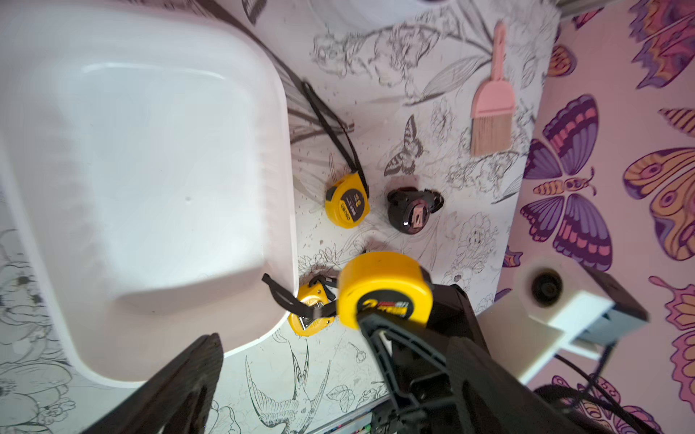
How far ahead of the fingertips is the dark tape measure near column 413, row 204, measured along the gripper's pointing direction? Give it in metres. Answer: It's 0.236 metres.
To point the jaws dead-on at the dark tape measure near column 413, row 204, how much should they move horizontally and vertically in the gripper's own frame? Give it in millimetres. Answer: You'd move 101 millimetres right and 50 millimetres down.
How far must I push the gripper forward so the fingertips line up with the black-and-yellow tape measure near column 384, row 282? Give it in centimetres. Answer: About 4.2 centimetres, forward only.
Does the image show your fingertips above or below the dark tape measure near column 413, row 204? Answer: The fingertips appear below the dark tape measure near column 413, row 204 in the image.
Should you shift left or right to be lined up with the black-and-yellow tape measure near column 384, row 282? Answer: Right.
